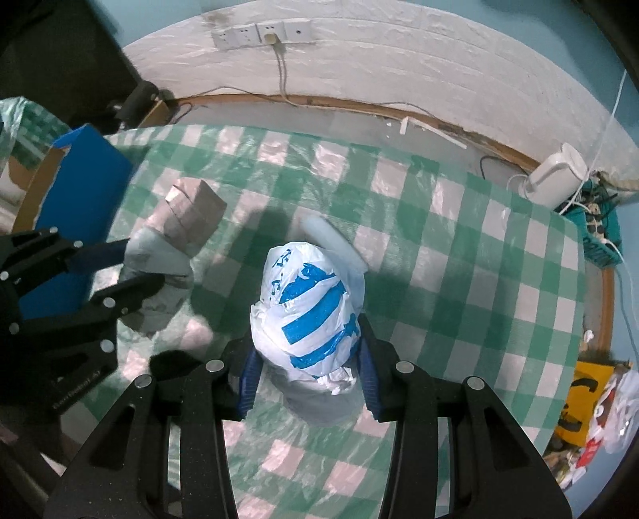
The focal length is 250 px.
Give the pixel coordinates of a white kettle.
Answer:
[559,176]

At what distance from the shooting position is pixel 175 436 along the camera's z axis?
0.555ft

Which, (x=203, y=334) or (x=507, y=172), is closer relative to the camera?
(x=203, y=334)

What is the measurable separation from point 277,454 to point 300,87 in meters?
0.910

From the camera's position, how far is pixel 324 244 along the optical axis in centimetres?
21.3

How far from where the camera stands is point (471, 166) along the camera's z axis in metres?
0.607

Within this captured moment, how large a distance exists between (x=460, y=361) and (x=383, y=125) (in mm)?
725

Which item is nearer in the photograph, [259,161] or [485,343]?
[485,343]

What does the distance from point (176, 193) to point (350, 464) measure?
263mm

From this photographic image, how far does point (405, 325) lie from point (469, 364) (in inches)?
3.02

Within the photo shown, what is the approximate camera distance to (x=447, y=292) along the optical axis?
194mm

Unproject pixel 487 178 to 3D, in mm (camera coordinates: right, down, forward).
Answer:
(556, -248, 590)

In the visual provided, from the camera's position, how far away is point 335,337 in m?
0.092

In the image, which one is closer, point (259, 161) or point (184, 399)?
point (184, 399)

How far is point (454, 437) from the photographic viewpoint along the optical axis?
52 mm

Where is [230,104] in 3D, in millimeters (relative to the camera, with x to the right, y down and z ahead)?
(-309, -605, 800)

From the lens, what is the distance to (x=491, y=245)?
0.627ft

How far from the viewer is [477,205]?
19.4 cm
